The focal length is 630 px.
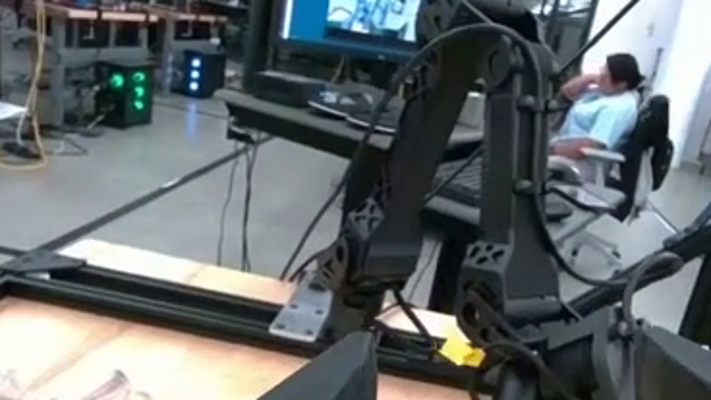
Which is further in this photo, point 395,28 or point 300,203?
point 300,203

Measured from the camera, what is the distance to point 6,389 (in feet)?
1.60

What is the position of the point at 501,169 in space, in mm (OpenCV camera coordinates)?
(107, -22, 450)

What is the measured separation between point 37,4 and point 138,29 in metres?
1.43

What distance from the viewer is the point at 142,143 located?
470.7 cm

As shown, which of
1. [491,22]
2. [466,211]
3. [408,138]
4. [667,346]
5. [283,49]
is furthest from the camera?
[283,49]

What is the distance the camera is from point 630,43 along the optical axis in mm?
5390

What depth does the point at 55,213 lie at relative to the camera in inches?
128.31

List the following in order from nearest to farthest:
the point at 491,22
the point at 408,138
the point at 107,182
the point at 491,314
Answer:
the point at 491,314 → the point at 491,22 → the point at 408,138 → the point at 107,182

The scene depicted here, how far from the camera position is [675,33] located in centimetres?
523.0

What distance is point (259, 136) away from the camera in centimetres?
145.8

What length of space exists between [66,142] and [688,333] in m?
4.47

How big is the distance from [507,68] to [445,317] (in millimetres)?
431

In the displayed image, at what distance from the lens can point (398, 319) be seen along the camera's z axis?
764 mm

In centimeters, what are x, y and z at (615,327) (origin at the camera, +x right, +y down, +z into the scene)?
(16.3, 8.0, 37.0)

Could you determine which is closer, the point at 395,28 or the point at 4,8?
the point at 395,28

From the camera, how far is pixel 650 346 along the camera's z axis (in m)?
0.09

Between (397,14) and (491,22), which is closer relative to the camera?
(491,22)

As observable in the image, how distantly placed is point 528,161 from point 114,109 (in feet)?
16.40

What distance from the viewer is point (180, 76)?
5.99 metres

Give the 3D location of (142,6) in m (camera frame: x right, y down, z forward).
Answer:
(-1.657, -1.518, 5.315)

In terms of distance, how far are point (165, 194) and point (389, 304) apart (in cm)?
314.0

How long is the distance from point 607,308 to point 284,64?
3.571ft
